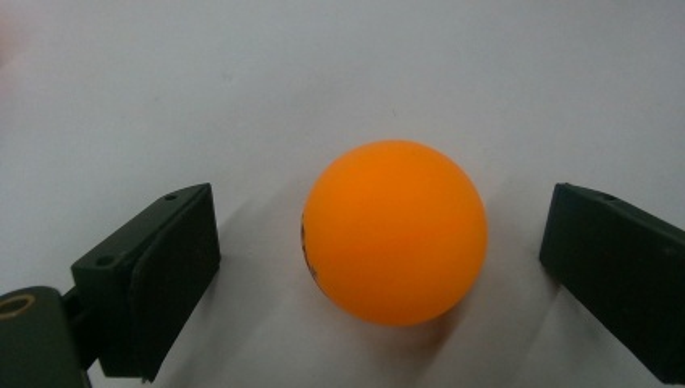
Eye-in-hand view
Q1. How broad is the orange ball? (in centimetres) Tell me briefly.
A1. roughly 3.6cm

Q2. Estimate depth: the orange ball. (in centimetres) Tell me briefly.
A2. About 6.3cm.

